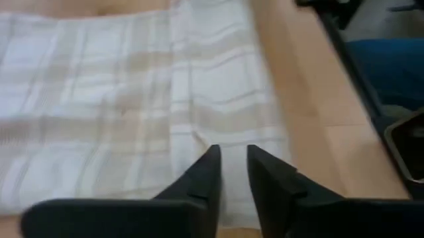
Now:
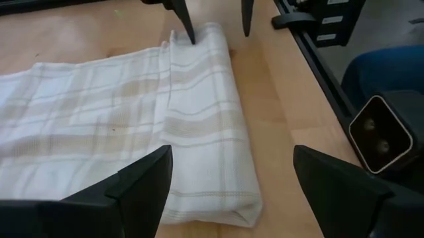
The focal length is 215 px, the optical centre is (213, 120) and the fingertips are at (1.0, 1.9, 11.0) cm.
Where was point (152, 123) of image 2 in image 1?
[170, 108]
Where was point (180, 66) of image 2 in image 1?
[199, 37]
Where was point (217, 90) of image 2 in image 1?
[251, 76]
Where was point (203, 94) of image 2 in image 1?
[232, 79]
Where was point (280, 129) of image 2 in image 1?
[313, 126]
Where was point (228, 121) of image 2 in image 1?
[268, 117]
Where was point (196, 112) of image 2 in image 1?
[225, 101]
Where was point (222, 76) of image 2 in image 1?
[255, 59]
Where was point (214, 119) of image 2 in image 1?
[251, 112]
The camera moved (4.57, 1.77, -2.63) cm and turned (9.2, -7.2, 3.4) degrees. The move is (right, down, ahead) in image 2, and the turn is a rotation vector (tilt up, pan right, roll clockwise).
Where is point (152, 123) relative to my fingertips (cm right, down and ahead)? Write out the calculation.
In image 1: (170, 108)
Lens distortion: small
Corrected for the turn = (170, 108) rotated by (-9.2, 7.2, -3.4) degrees = (198, 144)
Disparity in x = 198 - 152 = 46 px
Pixels from centre = 198 - 213 = -15 px
Depth = (focal length * move right - pixels from centre * move ahead) / disparity = (215 * 4.57 - (-15) * (-2.63)) / 46 = (982.55 - 39.45) / 46 = 943.1 / 46 = 20.5 cm
Right of the camera = (x - centre x) * depth / focal length = (152 - 213) * 20.5 / 215 = -5.8 cm
Down from the camera = (y - centre y) * depth / focal length = (123 - 120) * 20.5 / 215 = 0.3 cm
From the fingertips = (right, down, depth) - fingertips = (-5.8, 0.3, 20.5) - (1.0, 1.9, 11.0) = (-6.8, -1.6, 9.5) cm
Between the fingers? no
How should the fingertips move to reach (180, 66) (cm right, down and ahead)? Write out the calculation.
In image 1: (199, 37)
Lens distortion: small
Corrected for the turn = (199, 37) rotated by (-9.2, 7.2, -3.4) degrees = (222, 75)
Disparity in x = 222 - 180 = 42 px
Pixels from centre = 222 - 213 = 9 px
Depth = (focal length * move right - pixels from centre * move ahead) / disparity = (215 * 4.57 - 9 * (-2.63)) / 42 = (982.55 - (-23.67)) / 42 = 1006.22 / 42 = 24.0 cm
Right of the camera = (x - centre x) * depth / focal length = (180 - 213) * 24.0 / 215 = -3.7 cm
Down from the camera = (y - centre y) * depth / focal length = (66 - 120) * 24.0 / 215 = -6.0 cm
From the fingertips = (right, down, depth) - fingertips = (-3.7, -6.0, 24.0) - (1.0, 1.9, 11.0) = (-4.7, -7.9, 13.0) cm
Between the fingers? no
